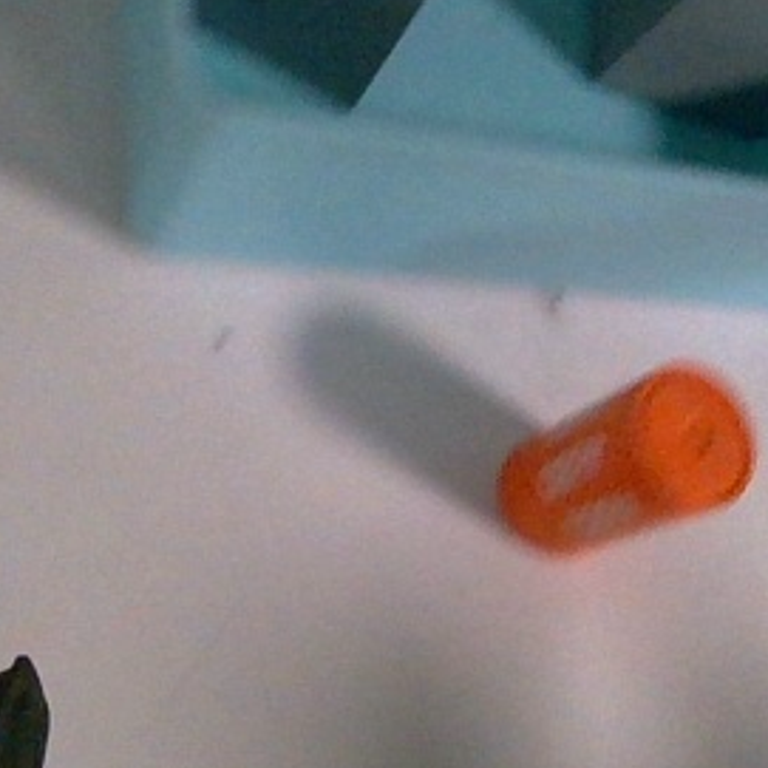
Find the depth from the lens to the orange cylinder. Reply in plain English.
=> I'd estimate 331 mm.
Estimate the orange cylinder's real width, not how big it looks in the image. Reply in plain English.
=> The orange cylinder: about 41 mm.
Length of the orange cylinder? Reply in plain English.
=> My estimate is 87 mm.
